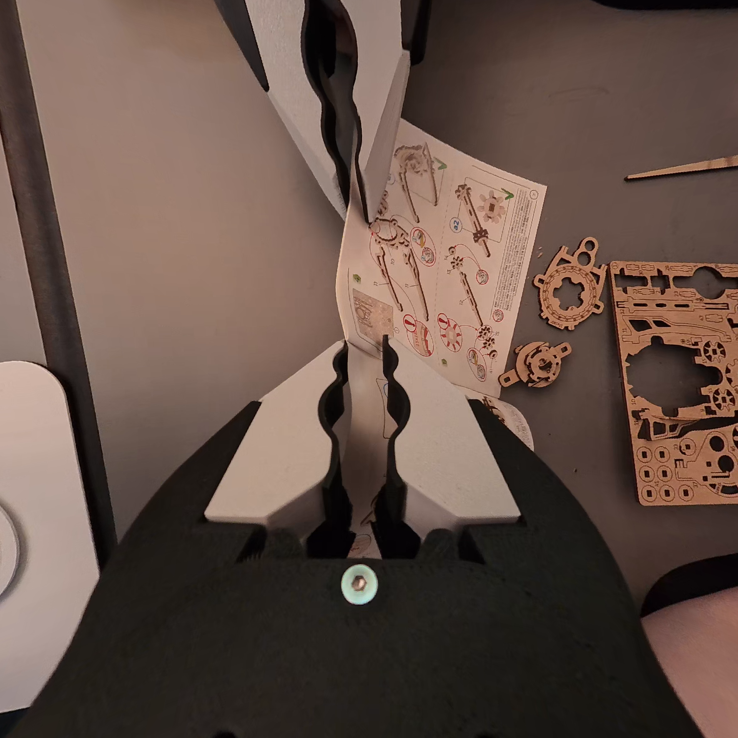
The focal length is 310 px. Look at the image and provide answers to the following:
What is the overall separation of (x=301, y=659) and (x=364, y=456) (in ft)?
0.554

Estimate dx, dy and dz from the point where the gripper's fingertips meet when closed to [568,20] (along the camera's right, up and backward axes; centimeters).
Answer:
(14.0, 22.9, -6.3)

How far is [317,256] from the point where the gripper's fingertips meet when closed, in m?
0.092

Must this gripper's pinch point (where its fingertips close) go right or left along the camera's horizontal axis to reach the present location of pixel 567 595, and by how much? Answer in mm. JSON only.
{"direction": "right", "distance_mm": 34}

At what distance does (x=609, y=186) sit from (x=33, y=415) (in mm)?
422

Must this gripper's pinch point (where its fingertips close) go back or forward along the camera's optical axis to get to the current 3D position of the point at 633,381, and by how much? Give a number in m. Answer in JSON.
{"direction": "forward", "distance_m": 0.075}

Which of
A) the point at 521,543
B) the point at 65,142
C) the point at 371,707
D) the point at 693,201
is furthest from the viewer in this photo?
the point at 693,201

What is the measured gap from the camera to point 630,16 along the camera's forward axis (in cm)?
21.8

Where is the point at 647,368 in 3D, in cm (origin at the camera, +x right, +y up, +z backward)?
(20.5, 0.1, -22.7)

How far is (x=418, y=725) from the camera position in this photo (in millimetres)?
38

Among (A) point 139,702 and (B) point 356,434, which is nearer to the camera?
(A) point 139,702

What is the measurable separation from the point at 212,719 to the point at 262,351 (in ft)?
0.621

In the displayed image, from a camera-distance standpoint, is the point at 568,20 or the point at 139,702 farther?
the point at 568,20

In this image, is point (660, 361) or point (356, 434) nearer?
point (356, 434)

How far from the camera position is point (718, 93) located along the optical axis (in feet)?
0.736

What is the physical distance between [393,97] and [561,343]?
186 mm

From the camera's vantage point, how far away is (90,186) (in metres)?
0.201

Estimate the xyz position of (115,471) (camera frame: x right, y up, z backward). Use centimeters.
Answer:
(-17.0, -6.9, -20.8)

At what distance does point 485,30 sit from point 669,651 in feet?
1.350

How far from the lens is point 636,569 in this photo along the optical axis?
9.15 inches

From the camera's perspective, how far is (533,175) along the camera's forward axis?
0.219 meters

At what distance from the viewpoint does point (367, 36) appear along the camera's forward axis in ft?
0.403

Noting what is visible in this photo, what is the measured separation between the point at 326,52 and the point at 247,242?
109 mm

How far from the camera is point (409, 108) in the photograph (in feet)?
0.696

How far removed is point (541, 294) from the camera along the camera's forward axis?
21.9 centimetres

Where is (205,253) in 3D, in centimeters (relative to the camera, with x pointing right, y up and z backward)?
(-10.9, 7.7, -20.7)

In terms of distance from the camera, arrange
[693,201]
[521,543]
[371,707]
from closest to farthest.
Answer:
[371,707] → [521,543] → [693,201]
